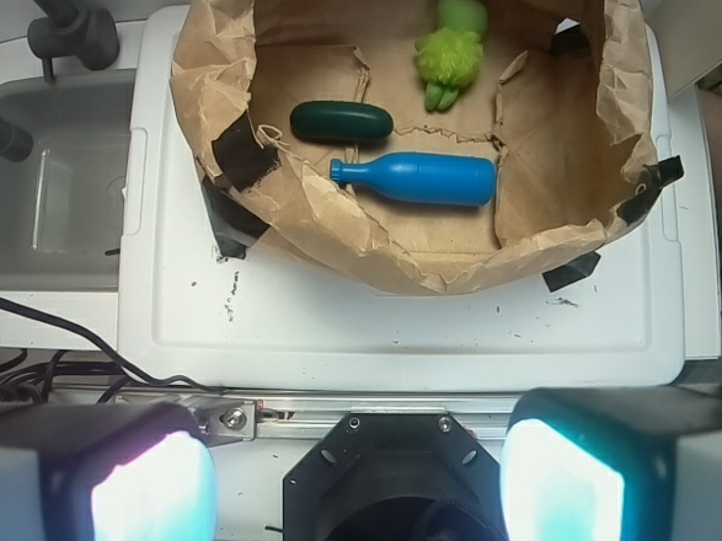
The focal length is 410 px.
1. How far away does pixel (x=439, y=528) sit from the point where this was shot? (in cm) No need to be exact. Write numbers in words.
Nineteen centimetres
2. How far away does the white worktop at (x=411, y=322) sit from the point where this was shot? (in cm) No need to be exact. Write numbers in words.
Twenty-nine centimetres
3. How far away does pixel (x=522, y=176) sit from the point where this was shot? (in cm) No need to be exact. Write numbers in words.
Thirty centimetres
4. How far away does pixel (x=359, y=191) sit from the point where this was shot? (in cm) No need to be exact. Write numbers in words.
Twenty-nine centimetres
5. How far away does pixel (x=720, y=172) sit from the point where this was shot? (in cm) No need to be exact. Write numbers in words.
Thirty centimetres
6. How far away does pixel (x=103, y=101) sit from the point where this was shot? (in cm) No need to be exact. Write numbers in words.
Thirty-three centimetres
7. Estimate how far from the lens pixel (x=454, y=440) is. (in cm) No need to be exact. Write numbers in words.
Twenty-six centimetres
8. does the camera sit more than 20 centimetres from pixel (x=495, y=383)
Yes
